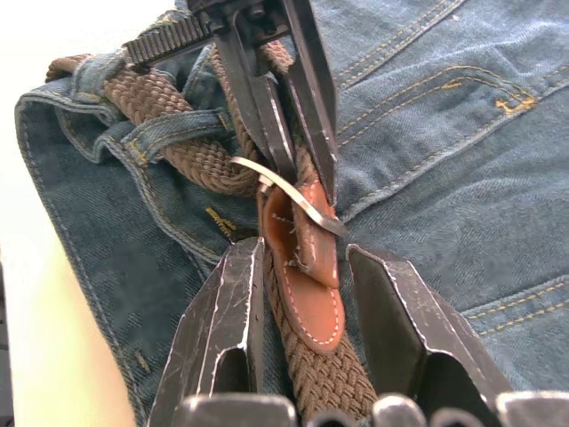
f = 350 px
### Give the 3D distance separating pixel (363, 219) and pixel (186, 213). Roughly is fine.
75 mm

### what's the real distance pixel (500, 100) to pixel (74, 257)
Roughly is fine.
207 mm

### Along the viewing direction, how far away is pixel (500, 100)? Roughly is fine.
168 mm

